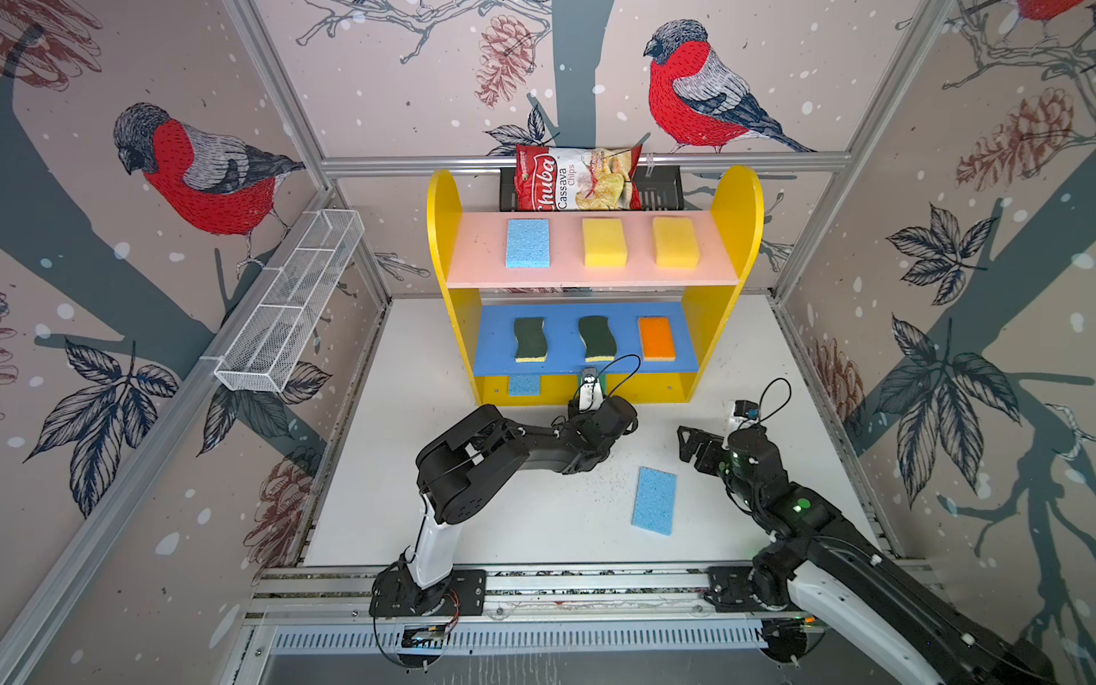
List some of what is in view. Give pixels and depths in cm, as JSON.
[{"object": "orange sponge", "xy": [657, 335], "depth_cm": 93.3}, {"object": "black wire basket", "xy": [659, 183], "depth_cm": 95.6}, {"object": "red cassava chips bag", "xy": [548, 178], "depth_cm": 88.9}, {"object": "yellow shelf with coloured boards", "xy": [532, 301], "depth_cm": 126.1}]
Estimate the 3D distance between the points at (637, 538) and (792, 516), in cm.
33.3
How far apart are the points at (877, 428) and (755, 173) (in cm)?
63.1
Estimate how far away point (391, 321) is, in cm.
120.3
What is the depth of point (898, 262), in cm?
81.3
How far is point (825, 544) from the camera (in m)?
0.54
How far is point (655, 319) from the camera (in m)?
0.96
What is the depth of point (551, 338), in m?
0.94
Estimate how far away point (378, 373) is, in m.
1.07
